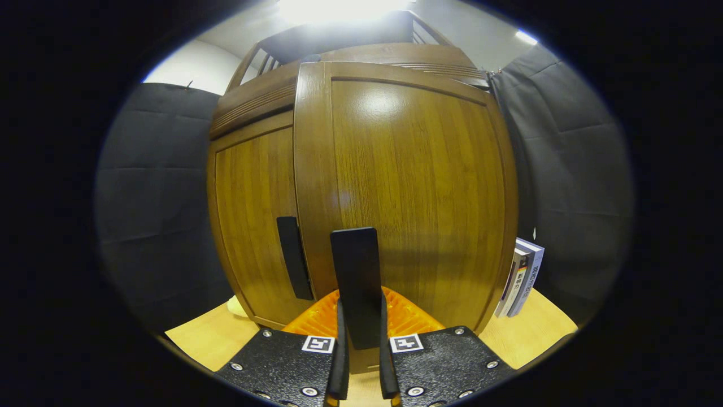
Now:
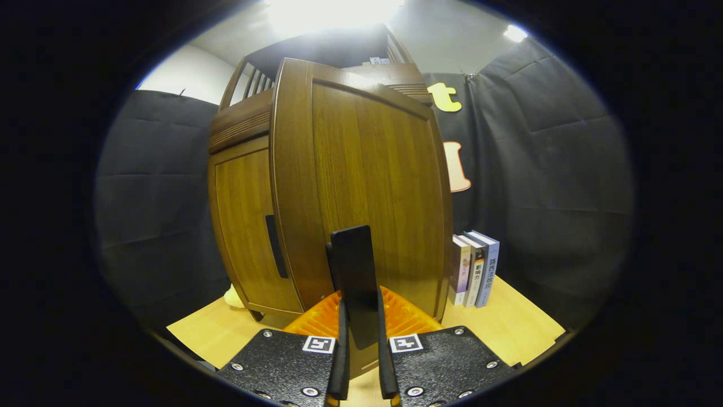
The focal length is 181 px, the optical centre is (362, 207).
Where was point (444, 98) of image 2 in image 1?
hidden
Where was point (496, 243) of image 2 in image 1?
[541, 250]
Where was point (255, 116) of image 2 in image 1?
[266, 93]
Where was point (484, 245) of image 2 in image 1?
[529, 252]
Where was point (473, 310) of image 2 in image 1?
[505, 319]
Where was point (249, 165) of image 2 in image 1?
[257, 151]
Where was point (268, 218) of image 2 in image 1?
[279, 220]
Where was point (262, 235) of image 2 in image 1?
[271, 241]
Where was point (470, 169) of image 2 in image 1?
hidden
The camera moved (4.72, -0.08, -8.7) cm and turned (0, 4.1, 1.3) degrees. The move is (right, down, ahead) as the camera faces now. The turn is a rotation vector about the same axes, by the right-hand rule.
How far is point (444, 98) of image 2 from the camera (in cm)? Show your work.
Same point in image 1: hidden, so can't triangulate
Depth ~ 89.8 cm
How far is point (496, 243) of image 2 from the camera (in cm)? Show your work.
Same point in image 1: (541, 250)
Lens distortion: too large to triangulate
Depth ~ 37.6 cm
